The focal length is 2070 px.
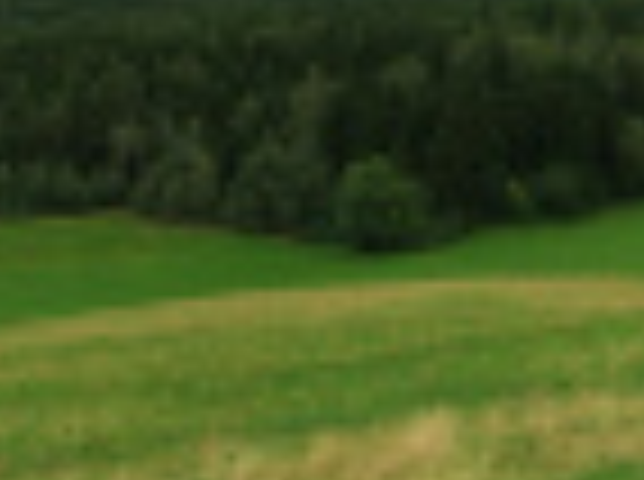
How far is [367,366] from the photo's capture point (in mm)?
31712

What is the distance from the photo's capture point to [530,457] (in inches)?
612

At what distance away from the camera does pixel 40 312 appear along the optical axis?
71.8 metres

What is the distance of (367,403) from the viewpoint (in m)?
26.1

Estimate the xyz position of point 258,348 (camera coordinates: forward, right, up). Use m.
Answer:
(37.73, -0.65, -1.82)

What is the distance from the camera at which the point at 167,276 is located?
265ft

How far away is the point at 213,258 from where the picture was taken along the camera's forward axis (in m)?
86.7

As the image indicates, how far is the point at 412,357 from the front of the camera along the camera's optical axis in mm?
32379

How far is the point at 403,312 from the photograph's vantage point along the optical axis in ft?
145

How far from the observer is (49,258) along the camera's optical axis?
8921cm

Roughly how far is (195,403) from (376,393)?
2.87 meters

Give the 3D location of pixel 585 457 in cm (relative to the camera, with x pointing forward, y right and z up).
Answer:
(1496, 187, -154)

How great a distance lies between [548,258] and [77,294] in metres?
15.7

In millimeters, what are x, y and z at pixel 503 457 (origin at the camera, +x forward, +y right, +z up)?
(15819, 1395, -1600)
